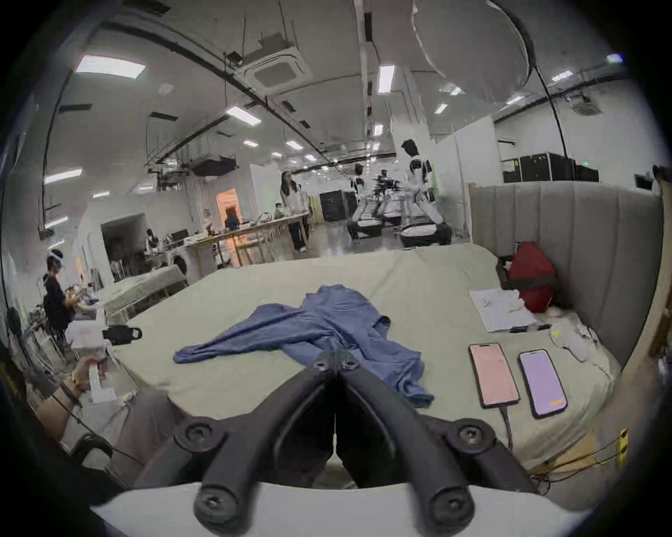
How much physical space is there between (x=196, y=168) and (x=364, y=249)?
20.923ft

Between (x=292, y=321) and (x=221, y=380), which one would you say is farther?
(x=292, y=321)

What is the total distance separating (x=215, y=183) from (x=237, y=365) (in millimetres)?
8571

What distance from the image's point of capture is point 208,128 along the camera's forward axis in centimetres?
361.8

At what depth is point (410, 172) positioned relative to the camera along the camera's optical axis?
226.3cm

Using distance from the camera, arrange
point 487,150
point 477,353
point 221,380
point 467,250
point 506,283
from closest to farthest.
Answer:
point 477,353 < point 221,380 < point 506,283 < point 467,250 < point 487,150

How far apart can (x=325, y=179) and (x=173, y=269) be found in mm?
6865

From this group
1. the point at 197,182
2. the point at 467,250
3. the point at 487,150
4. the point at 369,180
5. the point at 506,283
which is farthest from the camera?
the point at 197,182

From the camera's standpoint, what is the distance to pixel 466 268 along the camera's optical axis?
27.92 inches

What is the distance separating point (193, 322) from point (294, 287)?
47.7 cm

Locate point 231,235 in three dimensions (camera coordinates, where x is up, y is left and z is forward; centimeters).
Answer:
(40.6, 127.2, 218.9)

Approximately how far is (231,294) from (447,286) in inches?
38.06

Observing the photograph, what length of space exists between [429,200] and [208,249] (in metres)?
3.386

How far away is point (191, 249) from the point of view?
2.407 m

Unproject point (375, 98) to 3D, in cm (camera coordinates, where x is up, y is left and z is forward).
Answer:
(577.6, -131.9, 503.1)

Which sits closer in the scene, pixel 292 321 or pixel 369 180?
pixel 292 321

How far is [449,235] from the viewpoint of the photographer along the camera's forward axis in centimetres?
230.8

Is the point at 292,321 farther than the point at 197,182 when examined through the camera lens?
No

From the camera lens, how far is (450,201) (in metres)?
3.185

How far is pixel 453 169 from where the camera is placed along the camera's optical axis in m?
2.780

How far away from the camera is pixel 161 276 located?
5.354 ft

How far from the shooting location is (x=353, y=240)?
4067 millimetres

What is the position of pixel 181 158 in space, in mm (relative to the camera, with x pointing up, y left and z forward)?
(4138, 5775, 5164)
